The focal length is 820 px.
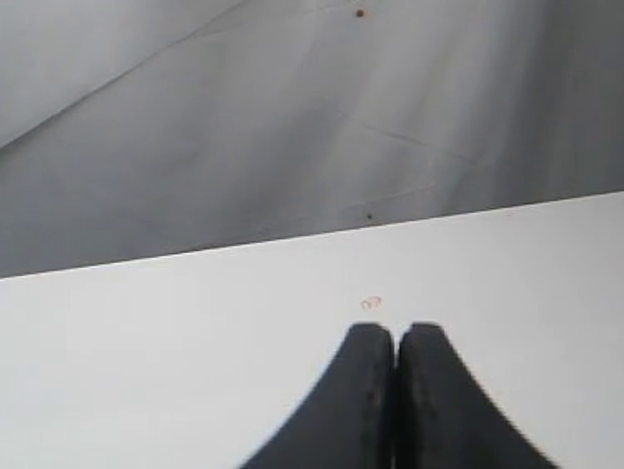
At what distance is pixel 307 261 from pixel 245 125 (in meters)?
0.297

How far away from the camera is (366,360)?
0.336 feet

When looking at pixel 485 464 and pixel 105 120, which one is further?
pixel 105 120

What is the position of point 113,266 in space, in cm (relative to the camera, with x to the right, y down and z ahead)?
(-16.1, 2.6, 69.2)

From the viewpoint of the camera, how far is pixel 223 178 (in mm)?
924

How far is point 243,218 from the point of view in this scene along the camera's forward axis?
3.109 ft

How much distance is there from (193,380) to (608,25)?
2.071 ft

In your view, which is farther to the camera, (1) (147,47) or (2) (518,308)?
(1) (147,47)

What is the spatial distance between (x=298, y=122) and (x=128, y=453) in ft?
1.659

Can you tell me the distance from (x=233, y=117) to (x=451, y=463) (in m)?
0.838

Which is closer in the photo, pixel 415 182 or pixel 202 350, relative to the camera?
pixel 202 350

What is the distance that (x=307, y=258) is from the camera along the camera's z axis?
2.153ft

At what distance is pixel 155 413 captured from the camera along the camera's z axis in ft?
1.651

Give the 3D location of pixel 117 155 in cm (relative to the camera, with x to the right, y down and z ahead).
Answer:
(-20.7, -8.5, 89.7)

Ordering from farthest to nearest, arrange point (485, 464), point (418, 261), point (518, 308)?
point (418, 261) → point (518, 308) → point (485, 464)

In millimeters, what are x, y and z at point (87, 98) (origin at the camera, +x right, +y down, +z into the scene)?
(-230, -141, 868)

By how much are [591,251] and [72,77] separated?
547 mm

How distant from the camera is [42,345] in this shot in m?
0.595

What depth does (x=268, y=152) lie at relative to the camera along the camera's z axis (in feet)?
3.011

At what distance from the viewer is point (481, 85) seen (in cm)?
91.0

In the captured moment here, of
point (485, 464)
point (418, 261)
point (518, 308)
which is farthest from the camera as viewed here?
point (418, 261)

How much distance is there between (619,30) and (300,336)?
0.570 metres

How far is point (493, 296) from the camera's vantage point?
565 millimetres
